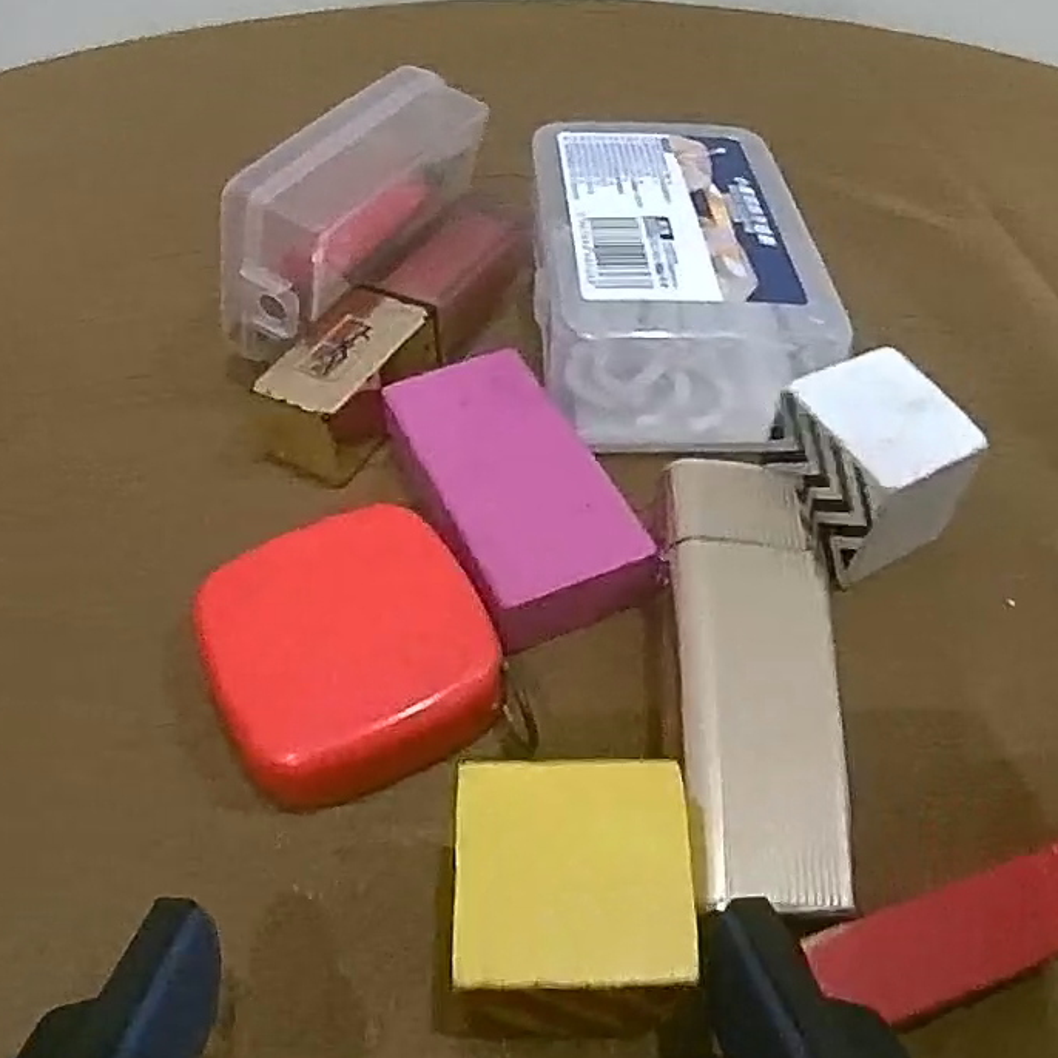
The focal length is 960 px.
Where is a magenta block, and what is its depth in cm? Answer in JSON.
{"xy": [517, 495], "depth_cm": 18.2}
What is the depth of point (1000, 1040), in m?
0.141
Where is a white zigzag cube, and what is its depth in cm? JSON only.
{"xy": [887, 457], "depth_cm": 16.5}
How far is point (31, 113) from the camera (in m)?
0.325
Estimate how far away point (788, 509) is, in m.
0.176
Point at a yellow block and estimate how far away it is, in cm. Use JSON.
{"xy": [571, 889], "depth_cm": 12.7}
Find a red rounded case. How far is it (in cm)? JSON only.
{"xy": [341, 650], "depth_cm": 16.7}
